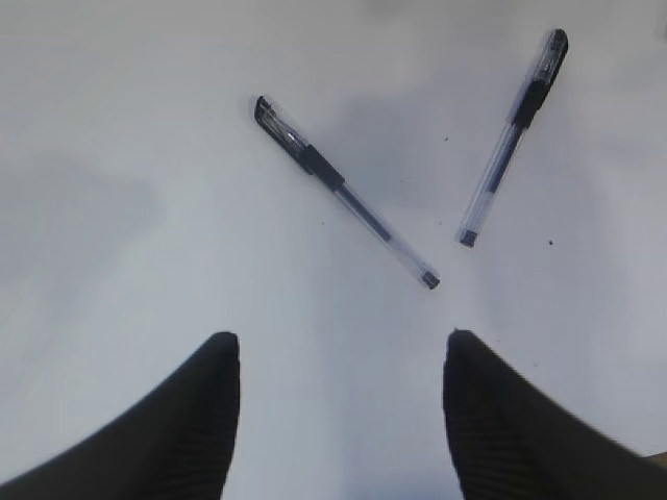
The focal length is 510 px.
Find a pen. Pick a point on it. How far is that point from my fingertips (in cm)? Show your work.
Where the fingertips would meet: at (343, 367), depth ≈ 12.0 cm
Pen: at (309, 158), depth ≈ 29.7 cm
Ahead = object depth − fingertip depth = 29.7 − 12.0 = 17.7 cm
Right of the fingertips ≈ -1.7 cm
Down from the fingertips ≈ -7.5 cm
Distance = √(ahead² + right² + down²) = √(17.7² + (-1.7)² + (-7.5)²) = 19.3 cm
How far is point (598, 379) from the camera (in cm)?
32.8
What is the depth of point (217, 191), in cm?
29.5
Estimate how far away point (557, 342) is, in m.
0.324
